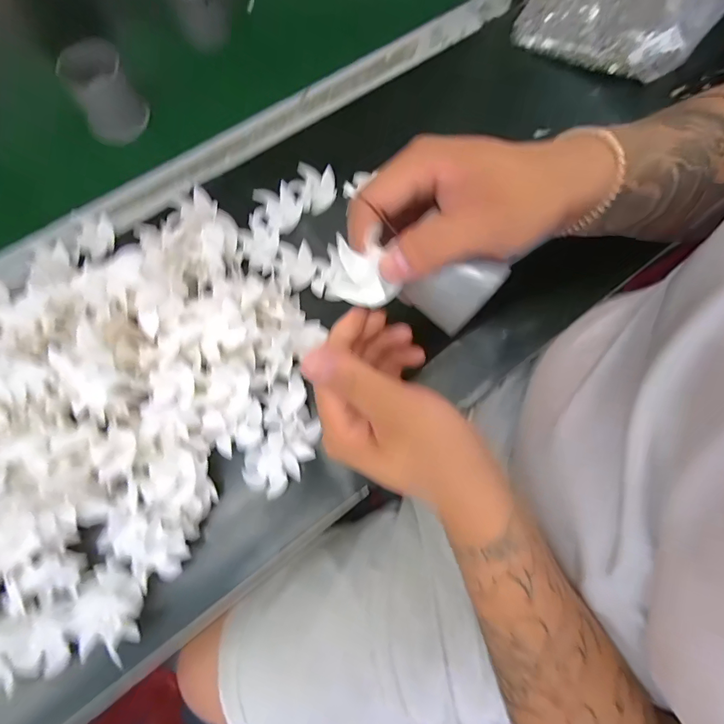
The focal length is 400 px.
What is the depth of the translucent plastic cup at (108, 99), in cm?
37.4
